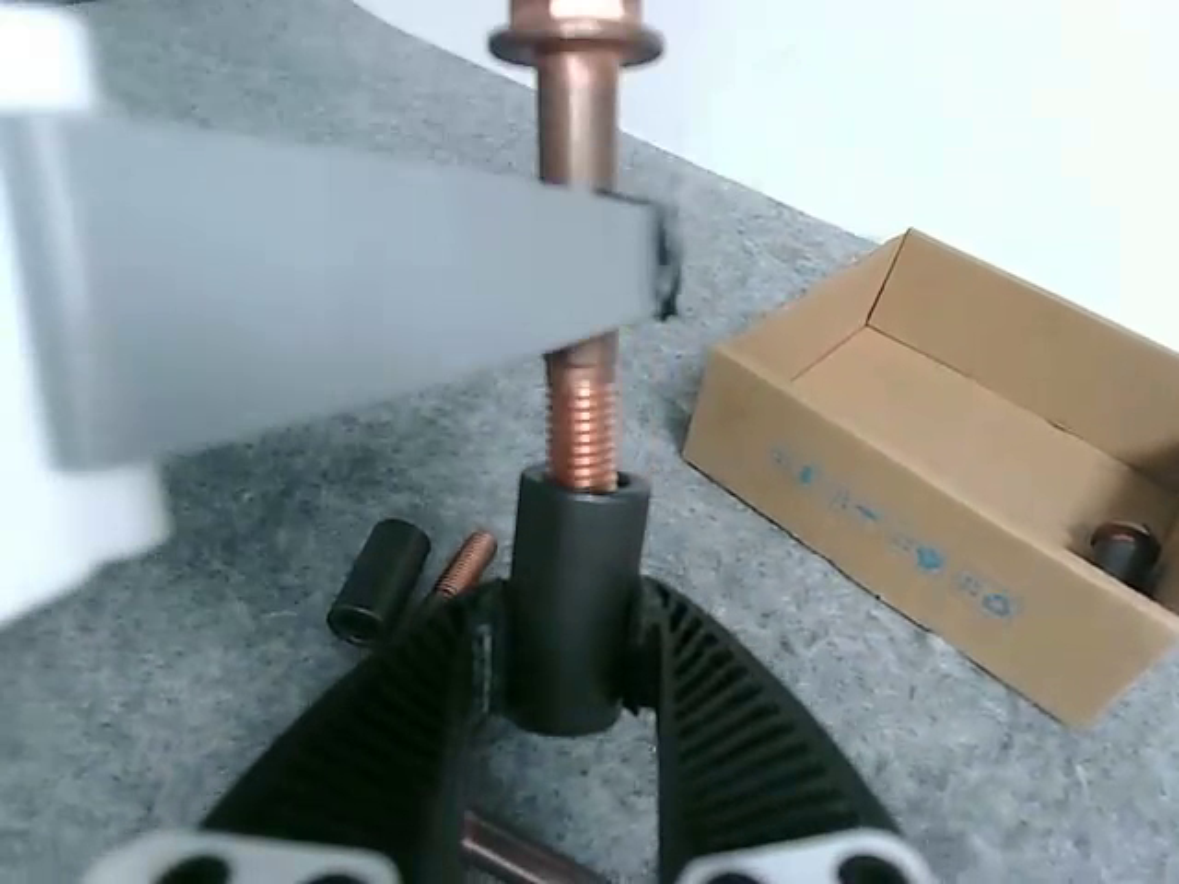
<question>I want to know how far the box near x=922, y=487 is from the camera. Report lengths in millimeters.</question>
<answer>240 mm</answer>
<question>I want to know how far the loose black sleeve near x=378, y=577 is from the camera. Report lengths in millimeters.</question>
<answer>229 mm</answer>
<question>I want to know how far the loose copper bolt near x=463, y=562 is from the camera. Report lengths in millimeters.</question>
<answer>246 mm</answer>
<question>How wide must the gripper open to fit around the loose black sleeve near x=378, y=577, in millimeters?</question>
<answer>18 mm</answer>
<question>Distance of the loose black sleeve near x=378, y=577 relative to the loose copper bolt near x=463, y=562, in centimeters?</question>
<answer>2.7 cm</answer>
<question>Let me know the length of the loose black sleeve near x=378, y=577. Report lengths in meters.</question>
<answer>0.037 m</answer>
